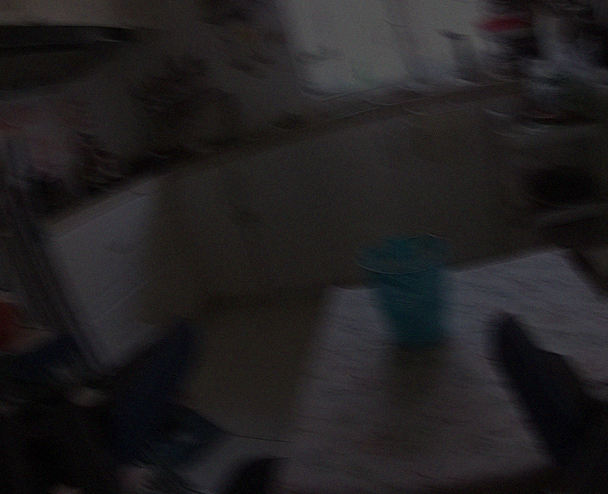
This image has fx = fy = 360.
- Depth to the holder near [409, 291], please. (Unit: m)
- The holder near [409, 291] sits about 0.50 meters away.
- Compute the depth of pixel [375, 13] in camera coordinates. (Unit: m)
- Approximately 1.61 meters.
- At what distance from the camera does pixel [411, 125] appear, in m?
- It's 1.25 meters away.
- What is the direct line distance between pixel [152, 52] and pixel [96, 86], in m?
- The distance is about 0.43 meters.
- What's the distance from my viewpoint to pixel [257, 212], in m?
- 1.61 meters, roughly.
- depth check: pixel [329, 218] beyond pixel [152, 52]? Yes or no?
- No.
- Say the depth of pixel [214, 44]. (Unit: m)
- I'd estimate 1.84 meters.
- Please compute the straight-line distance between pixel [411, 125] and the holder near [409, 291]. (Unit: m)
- Straight line: 0.94 meters.
